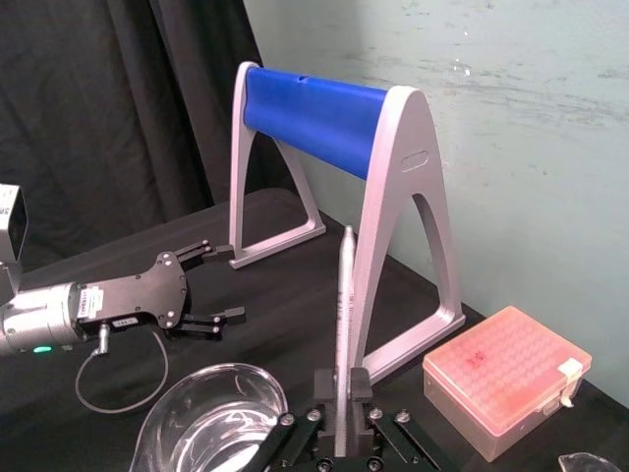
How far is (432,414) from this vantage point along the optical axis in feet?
1.162

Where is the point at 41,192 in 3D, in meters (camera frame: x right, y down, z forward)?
(-0.794, -0.144, 1.100)

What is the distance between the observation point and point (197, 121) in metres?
0.815

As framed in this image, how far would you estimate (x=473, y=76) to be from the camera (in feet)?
2.078

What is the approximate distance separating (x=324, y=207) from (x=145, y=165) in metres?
0.562

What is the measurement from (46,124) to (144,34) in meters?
0.403

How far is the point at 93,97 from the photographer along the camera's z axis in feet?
3.256

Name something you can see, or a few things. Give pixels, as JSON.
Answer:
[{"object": "thermometer", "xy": [344, 285]}]

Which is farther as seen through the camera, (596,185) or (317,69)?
(317,69)

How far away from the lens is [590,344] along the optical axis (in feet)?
2.076

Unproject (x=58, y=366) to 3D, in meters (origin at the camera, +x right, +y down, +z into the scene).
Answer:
(-0.313, 0.149, 0.462)

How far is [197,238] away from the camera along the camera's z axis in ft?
2.228

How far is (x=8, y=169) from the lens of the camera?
3.472 ft

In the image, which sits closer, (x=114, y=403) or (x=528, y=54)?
(x=114, y=403)

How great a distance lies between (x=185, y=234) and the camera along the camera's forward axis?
27.31 inches

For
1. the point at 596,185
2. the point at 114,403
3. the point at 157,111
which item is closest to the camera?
the point at 114,403

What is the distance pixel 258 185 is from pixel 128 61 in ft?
1.425

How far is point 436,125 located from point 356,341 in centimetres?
54.4
